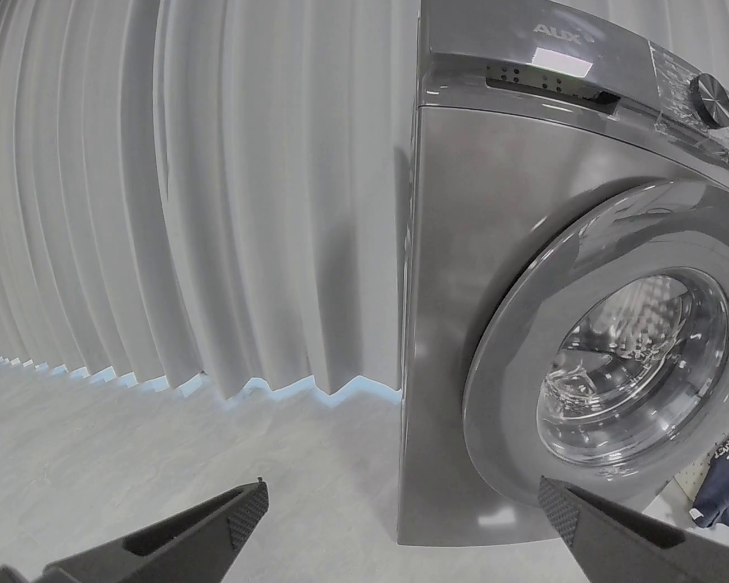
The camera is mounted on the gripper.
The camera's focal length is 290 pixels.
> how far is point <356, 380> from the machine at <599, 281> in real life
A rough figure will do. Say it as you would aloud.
Ninety-three centimetres
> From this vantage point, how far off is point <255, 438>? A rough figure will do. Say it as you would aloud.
Seventy-eight centimetres
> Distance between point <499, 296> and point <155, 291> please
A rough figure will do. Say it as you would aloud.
One hundred three centimetres
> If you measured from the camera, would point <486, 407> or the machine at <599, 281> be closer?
The machine at <599, 281>
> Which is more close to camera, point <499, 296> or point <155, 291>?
Point <499, 296>
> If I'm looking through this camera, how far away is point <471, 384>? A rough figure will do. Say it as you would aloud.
Twenty-six centimetres
